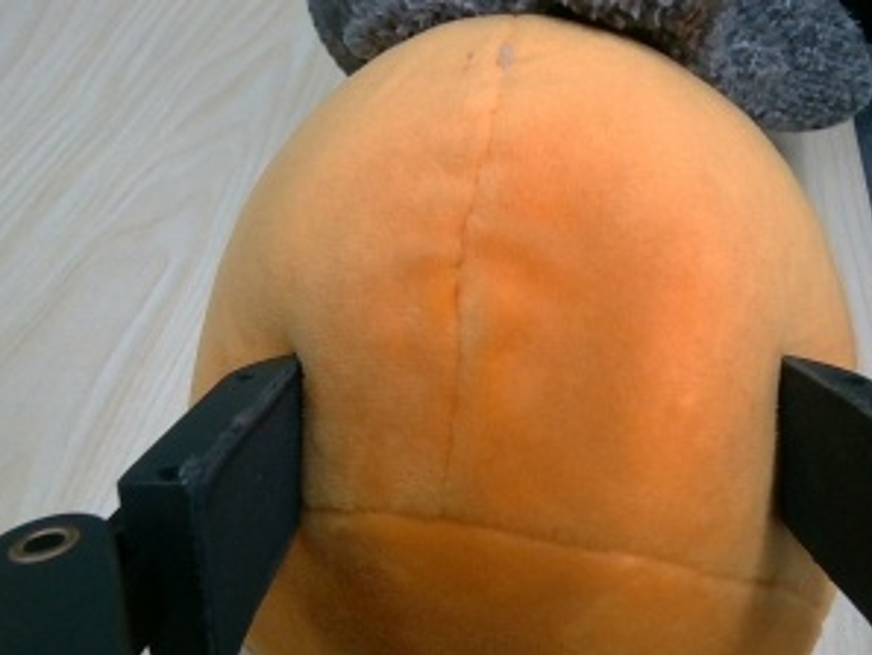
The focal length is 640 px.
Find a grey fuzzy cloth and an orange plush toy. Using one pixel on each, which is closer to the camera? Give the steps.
Grey fuzzy cloth: pixel (773, 51), depth: about 18.4 cm
Orange plush toy: pixel (529, 259), depth: about 8.0 cm
Comparison: 8.0 < 18.4
Closer: orange plush toy
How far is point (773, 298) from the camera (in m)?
0.088
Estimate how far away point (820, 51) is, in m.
0.185
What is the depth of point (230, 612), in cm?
6.6
